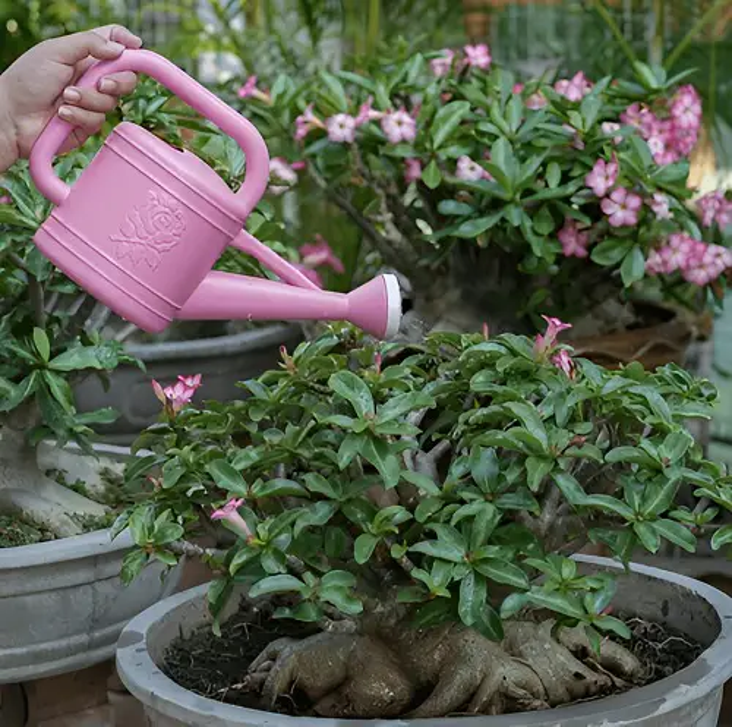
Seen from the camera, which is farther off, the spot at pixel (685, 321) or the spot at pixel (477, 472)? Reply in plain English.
Of the spot at pixel (685, 321) and the spot at pixel (477, 472), the more distant from the viewpoint is the spot at pixel (685, 321).
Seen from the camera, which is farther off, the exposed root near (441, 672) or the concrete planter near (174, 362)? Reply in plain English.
Of the exposed root near (441, 672) and the concrete planter near (174, 362), the more distant from the viewpoint is the concrete planter.
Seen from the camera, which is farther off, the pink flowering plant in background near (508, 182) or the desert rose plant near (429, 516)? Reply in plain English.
Of the pink flowering plant in background near (508, 182) and the desert rose plant near (429, 516), the more distant from the viewpoint is the pink flowering plant in background.
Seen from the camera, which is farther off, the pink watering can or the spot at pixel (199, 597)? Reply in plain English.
Of the pink watering can and the spot at pixel (199, 597), the more distant from the viewpoint is the spot at pixel (199, 597).
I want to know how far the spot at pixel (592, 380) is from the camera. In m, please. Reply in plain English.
The spot at pixel (592, 380) sits 1.93 m from the camera.
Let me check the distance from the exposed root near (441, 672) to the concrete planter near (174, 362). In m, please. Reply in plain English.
The vector from the exposed root near (441, 672) to the concrete planter near (174, 362) has a length of 1.16 m.
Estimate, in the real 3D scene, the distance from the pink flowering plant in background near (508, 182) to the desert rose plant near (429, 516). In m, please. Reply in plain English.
The real-world distance between the pink flowering plant in background near (508, 182) and the desert rose plant near (429, 516) is approximately 0.96 m.
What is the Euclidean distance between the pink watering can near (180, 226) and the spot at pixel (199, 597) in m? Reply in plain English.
The straight-line distance between the pink watering can near (180, 226) and the spot at pixel (199, 597) is 0.45 m.
